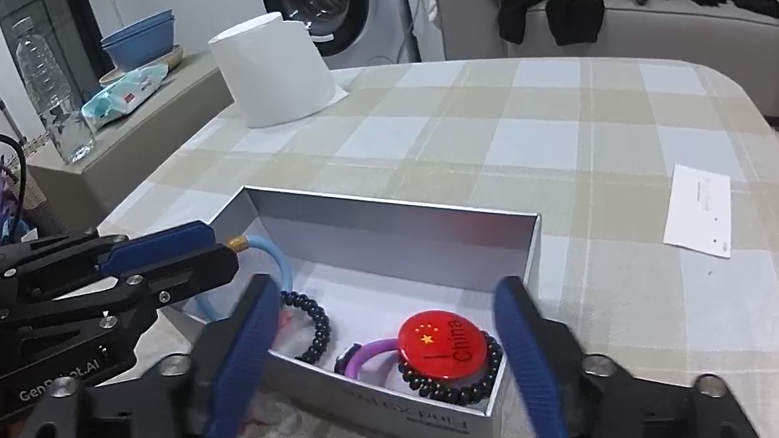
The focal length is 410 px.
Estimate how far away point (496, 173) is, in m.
0.311
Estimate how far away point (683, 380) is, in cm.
14.3
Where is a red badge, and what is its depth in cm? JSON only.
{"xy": [442, 343], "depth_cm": 17.9}
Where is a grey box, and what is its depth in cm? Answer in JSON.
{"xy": [375, 262], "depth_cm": 24.3}
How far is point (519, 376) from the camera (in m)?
0.088
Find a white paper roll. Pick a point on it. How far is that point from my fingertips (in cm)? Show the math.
Where the fingertips would meet: pixel (392, 288), depth ≈ 12.9 cm
White paper roll: pixel (274, 71), depth ≈ 45.1 cm
Ahead = object depth − fingertip depth = 45.1 − 12.9 = 32.2 cm
Right of the fingertips ≈ -13.3 cm
Down from the fingertips ≈ -15.5 cm
Distance = √(ahead² + right² + down²) = √(32.2² + (-13.3)² + (-15.5)²) = 38.1 cm
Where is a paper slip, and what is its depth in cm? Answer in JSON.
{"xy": [698, 213], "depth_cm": 22.1}
